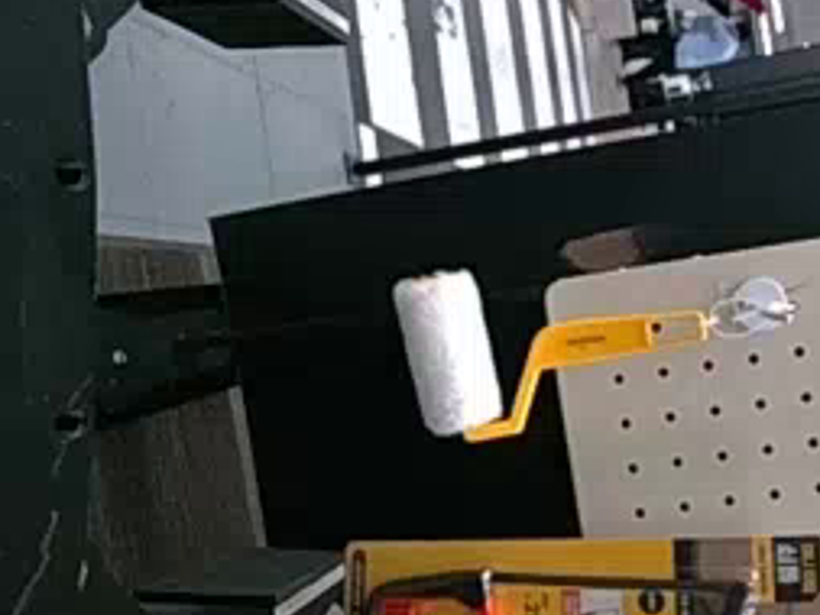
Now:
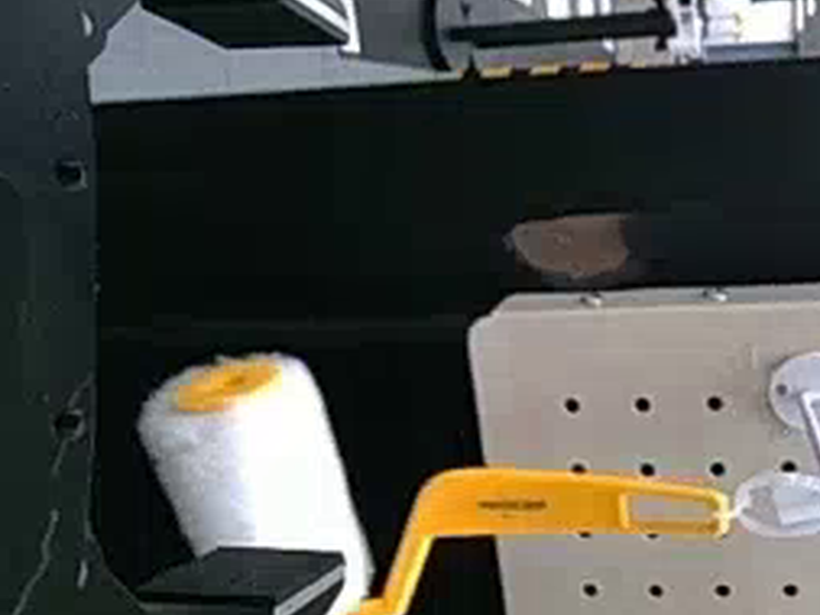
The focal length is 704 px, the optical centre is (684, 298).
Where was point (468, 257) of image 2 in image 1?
[536, 267]
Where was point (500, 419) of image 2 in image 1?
hidden
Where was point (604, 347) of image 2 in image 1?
[628, 293]
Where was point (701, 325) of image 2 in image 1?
[687, 270]
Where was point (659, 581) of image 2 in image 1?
[678, 454]
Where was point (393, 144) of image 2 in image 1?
[487, 201]
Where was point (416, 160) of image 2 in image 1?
[501, 209]
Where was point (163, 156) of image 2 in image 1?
[338, 227]
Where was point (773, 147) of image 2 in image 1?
[721, 174]
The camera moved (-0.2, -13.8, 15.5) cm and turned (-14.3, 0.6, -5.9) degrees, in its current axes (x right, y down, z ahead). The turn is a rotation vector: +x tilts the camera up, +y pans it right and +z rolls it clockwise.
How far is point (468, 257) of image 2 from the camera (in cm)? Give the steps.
Same point in image 1: (536, 267)
Lens distortion: small
Without the rotation = (536, 267) rotated by (14.3, -0.6, 5.9) degrees = (535, 69)
Parallax in y = 69 - 257 = -188 px
Pixels from centre = 69 - 298 = -229 px
Depth = (focal length * move down - pixels from centre * move ahead) / parallax = (704 * (-13.8) - (-229) * 15.5) / (-188) = (-9715.2 - (-3549.5)) / (-188) = -6165.7 / (-188) = 32.8 cm
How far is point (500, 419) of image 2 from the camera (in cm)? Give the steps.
Same point in image 1: hidden, so can't triangulate
Estimated depth: about 28.9 cm
